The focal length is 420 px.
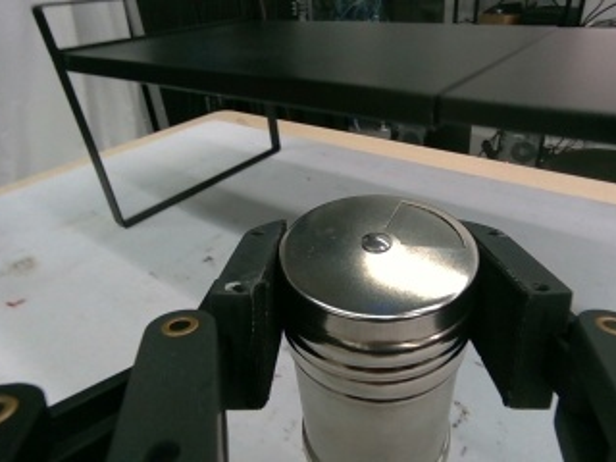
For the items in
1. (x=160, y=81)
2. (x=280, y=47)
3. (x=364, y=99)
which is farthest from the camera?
(x=280, y=47)

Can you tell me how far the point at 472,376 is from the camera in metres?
0.22

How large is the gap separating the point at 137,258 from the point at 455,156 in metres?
0.37

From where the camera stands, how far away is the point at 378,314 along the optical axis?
0.06 meters

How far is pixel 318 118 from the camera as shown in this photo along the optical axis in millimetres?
2119

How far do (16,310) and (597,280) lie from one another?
1.317ft

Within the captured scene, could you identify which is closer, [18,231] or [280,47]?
[280,47]

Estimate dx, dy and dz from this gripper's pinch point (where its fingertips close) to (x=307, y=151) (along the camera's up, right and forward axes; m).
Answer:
(0.104, -0.016, 0.400)

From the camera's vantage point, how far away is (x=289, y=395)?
22.0cm

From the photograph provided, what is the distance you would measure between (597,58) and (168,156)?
46.7 centimetres

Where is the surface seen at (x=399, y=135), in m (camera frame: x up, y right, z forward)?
(0.380, 0.366, 1.647)

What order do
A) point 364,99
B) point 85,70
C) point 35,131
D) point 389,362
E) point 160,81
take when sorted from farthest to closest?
point 35,131, point 85,70, point 160,81, point 364,99, point 389,362

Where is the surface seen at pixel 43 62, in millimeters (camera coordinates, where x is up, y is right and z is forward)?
(594, -930, 1519)

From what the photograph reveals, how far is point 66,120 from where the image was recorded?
1.62 metres

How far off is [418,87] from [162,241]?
0.27m

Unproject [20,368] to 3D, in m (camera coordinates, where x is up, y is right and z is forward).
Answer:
(-0.082, -0.171, 0.258)

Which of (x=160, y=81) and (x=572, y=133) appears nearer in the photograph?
(x=572, y=133)

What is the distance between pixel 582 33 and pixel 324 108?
0.19m

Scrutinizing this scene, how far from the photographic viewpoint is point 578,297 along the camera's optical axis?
0.848ft

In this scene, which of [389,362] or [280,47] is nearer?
[389,362]

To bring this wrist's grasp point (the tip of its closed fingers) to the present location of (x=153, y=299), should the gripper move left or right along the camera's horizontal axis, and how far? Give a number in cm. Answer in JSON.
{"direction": "left", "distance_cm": 12.4}

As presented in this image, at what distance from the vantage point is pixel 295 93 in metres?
0.19

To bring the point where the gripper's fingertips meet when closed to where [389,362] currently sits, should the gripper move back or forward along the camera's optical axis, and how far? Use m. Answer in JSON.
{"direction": "back", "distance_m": 0.045}

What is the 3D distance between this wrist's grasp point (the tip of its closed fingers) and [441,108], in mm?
74

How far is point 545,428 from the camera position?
0.623 ft

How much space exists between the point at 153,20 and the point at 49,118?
1.942 ft

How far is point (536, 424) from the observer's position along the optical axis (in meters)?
0.19
